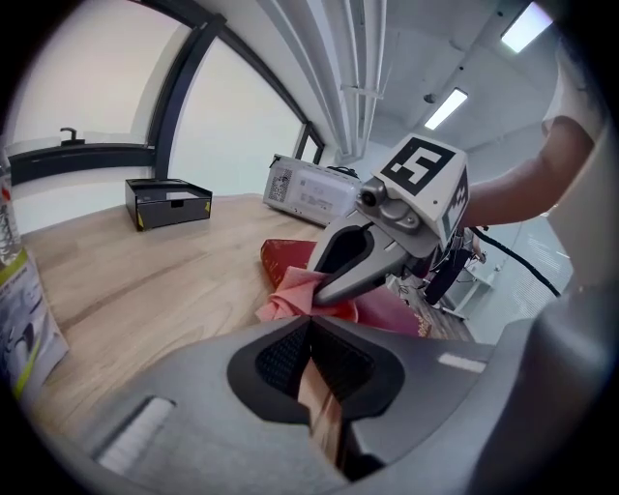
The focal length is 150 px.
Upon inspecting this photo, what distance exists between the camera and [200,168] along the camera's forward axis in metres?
0.807

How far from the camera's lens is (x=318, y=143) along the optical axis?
236.7cm

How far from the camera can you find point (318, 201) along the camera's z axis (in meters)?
0.600

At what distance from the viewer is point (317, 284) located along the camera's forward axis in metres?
0.145

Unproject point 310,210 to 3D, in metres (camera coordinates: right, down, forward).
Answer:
(0.010, -0.153, 0.630)

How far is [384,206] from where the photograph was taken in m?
0.130

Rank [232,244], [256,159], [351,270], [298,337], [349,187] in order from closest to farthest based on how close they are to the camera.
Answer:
1. [298,337]
2. [351,270]
3. [232,244]
4. [349,187]
5. [256,159]

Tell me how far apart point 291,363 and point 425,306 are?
254.3cm

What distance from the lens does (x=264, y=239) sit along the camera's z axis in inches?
15.07

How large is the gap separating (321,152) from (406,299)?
3.011m

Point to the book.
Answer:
(391,311)

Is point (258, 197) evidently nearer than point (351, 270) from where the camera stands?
No

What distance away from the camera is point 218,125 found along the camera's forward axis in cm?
75.3

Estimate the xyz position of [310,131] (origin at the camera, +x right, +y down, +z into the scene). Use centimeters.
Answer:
(3.3, -172.4, 189.5)

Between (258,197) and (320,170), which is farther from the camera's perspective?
(258,197)

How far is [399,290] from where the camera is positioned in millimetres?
1974

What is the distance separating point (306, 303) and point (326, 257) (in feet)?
0.184

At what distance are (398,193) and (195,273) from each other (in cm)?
28.5
